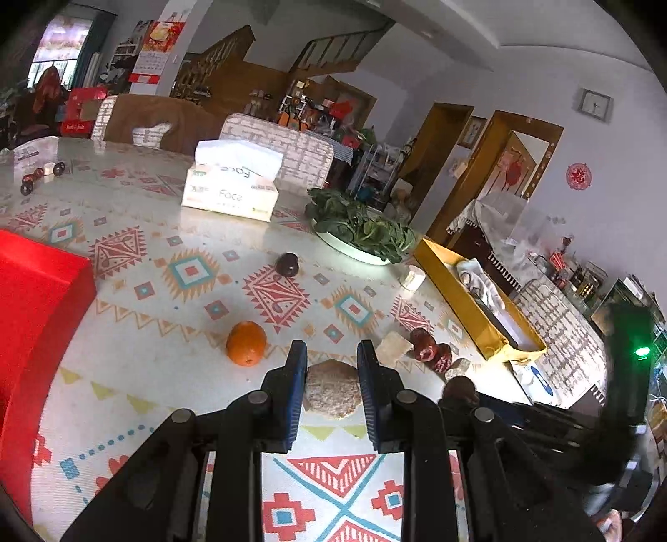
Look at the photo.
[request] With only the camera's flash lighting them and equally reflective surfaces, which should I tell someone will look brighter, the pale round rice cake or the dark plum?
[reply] the pale round rice cake
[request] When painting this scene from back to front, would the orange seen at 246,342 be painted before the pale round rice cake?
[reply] yes
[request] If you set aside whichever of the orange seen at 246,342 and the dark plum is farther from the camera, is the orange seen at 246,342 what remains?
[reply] yes
